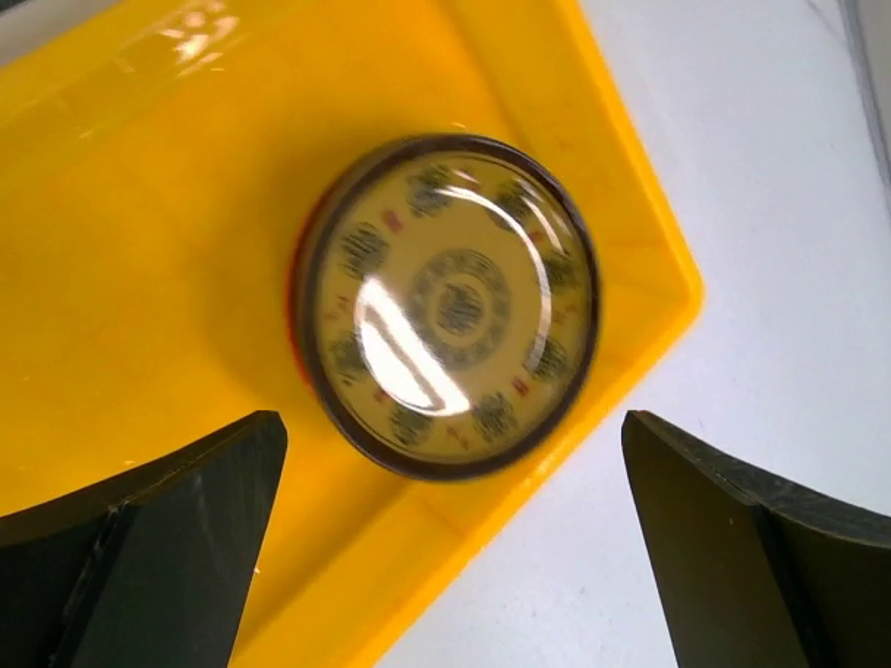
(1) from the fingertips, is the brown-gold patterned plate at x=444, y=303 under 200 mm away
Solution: Yes.
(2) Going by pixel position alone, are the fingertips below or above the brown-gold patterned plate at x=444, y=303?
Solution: Below.
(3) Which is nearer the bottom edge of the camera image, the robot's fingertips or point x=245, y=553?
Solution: Point x=245, y=553.
